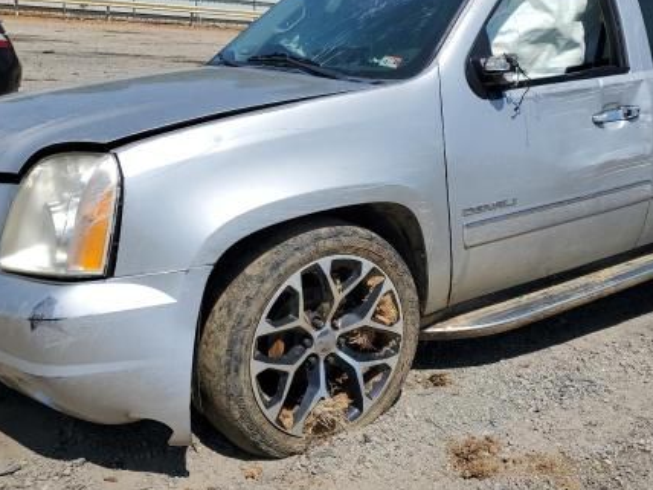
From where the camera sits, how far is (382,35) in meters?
3.56

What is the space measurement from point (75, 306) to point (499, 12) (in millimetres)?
2067

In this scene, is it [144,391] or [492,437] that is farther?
[492,437]

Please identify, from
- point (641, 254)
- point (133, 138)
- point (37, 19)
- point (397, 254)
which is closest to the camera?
point (133, 138)

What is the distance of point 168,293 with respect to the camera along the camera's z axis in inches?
107

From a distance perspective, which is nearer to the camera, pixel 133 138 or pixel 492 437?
pixel 133 138

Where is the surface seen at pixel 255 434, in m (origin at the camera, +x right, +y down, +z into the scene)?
(-0.24, 0.65, 3.01)

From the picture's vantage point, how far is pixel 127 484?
3009 millimetres

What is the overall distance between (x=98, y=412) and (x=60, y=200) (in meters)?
0.68

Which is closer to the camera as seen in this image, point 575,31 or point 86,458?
point 86,458

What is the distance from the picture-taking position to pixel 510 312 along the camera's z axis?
11.8ft

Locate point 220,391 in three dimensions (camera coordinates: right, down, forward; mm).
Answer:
(-350, 485, 2905)

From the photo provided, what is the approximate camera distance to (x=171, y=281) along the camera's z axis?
2.72 meters

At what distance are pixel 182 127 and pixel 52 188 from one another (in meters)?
0.44

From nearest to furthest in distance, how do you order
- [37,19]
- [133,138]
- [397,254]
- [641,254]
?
[133,138]
[397,254]
[641,254]
[37,19]

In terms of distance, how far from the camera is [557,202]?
360 cm

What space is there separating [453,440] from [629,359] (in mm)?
1247

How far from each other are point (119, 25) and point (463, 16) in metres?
27.1

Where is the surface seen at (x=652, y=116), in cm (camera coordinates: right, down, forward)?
(150, -59, 388)

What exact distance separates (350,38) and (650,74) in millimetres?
1418

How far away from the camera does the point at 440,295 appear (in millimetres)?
3434

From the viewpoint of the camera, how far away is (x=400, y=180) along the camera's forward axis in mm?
3141

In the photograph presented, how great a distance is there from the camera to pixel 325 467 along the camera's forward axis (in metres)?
3.09
